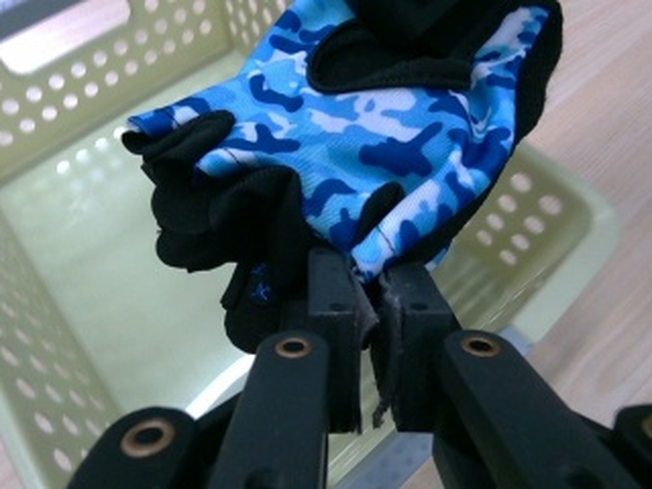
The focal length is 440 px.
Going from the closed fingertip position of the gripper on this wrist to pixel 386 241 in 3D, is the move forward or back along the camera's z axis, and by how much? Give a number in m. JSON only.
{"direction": "back", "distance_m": 0.026}

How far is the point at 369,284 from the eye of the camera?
0.292 ft

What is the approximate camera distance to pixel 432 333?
7.4cm

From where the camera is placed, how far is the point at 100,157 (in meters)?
0.290

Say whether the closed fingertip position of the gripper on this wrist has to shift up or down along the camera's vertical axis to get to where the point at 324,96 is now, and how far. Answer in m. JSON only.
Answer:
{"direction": "up", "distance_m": 0.041}

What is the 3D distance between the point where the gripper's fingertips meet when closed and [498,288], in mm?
148

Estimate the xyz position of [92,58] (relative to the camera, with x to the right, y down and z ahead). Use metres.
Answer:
(-0.146, -0.116, 0.274)

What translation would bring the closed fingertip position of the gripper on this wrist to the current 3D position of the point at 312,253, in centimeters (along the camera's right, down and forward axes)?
(-1.2, -0.6, -2.2)

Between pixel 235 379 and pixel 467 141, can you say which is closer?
pixel 467 141

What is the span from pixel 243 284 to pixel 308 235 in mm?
22

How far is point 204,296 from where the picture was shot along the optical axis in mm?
243

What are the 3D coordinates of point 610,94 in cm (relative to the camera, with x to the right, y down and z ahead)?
(18.9, -10.0, 29.3)

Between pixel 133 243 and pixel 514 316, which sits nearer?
pixel 514 316

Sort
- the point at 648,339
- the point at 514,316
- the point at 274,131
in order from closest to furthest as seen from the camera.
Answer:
the point at 274,131 < the point at 514,316 < the point at 648,339

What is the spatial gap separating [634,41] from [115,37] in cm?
35.5

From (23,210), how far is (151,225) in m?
0.086

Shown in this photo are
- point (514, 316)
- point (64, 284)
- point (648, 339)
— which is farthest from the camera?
point (64, 284)

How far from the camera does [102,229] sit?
0.267 m

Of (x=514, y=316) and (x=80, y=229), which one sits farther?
(x=80, y=229)

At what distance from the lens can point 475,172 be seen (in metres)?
0.090

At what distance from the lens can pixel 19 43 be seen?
1.134 ft

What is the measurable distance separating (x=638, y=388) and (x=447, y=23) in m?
0.200

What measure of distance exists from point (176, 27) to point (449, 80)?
24.7 cm

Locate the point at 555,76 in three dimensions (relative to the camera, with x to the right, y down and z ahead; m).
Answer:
(0.157, -0.115, 0.302)

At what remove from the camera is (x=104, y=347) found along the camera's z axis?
0.233m

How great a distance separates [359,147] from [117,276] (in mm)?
200

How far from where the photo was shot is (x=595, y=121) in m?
0.284
